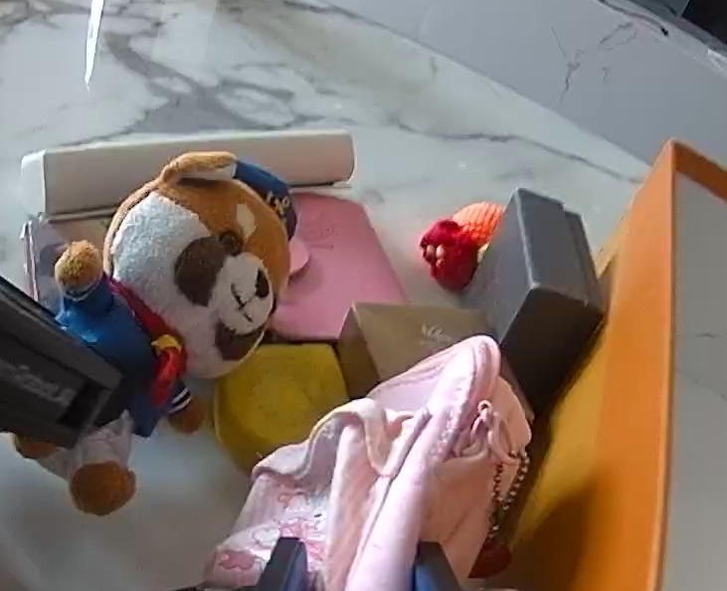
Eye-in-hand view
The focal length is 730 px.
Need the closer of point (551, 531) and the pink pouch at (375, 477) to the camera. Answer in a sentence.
Comparing point (551, 531) with the pink pouch at (375, 477), the nearer to the camera is the pink pouch at (375, 477).

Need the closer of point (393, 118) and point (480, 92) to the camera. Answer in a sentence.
Comparing point (393, 118) with point (480, 92), the nearer to the camera is point (393, 118).

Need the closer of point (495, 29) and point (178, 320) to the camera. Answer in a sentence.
Comparing point (495, 29) with point (178, 320), the nearer to the camera is point (178, 320).

